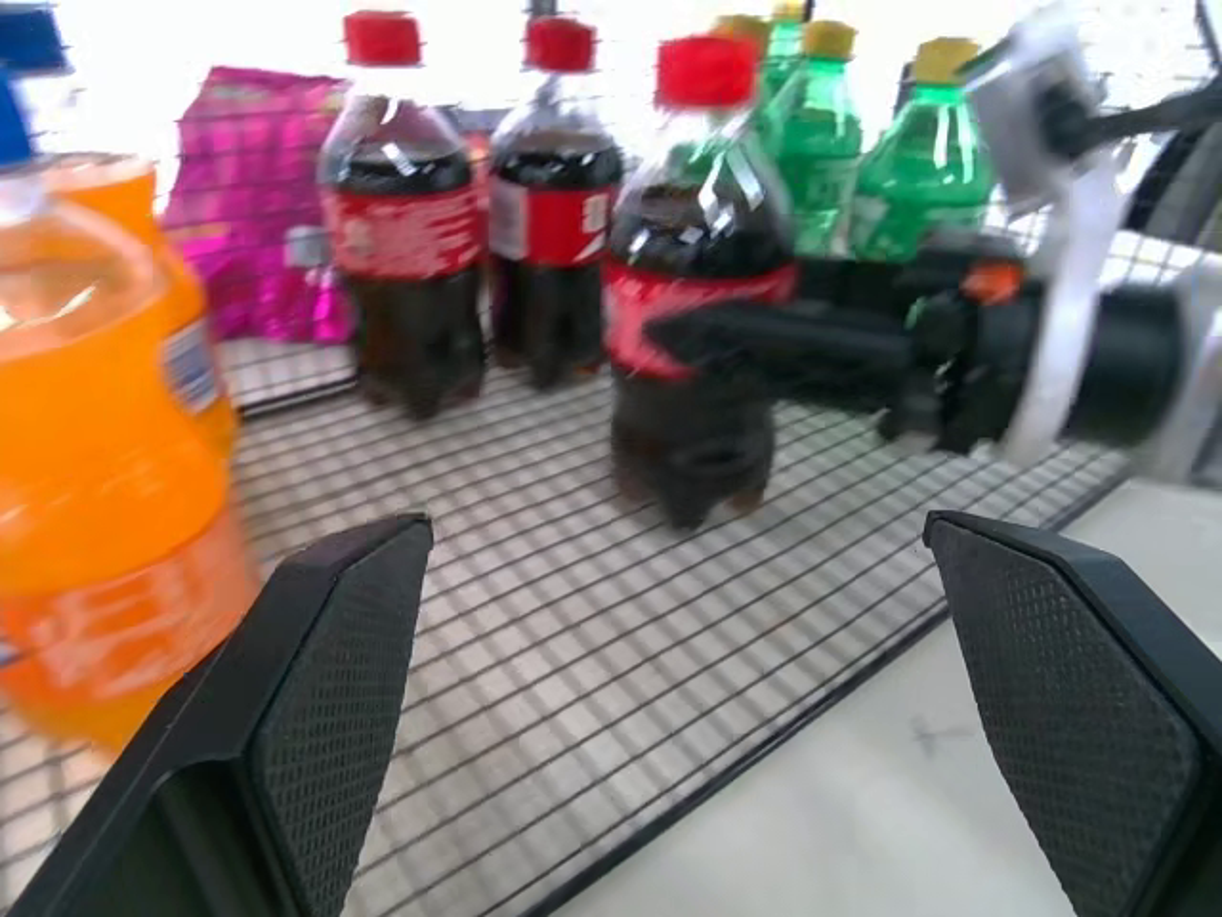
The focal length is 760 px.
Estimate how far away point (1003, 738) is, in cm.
8.5
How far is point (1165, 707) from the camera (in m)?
0.06
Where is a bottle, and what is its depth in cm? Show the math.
Pixel: (701, 230)
Edge pixels: (700, 37), (700, 524)
Size in pixels = 524 - 37 = 487 px
Physical size ≈ 15.6 cm
Depth = focal length · physical size / size in pixels = 760 · 15.6 / 487 = 24.3 cm
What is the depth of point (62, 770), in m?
0.19
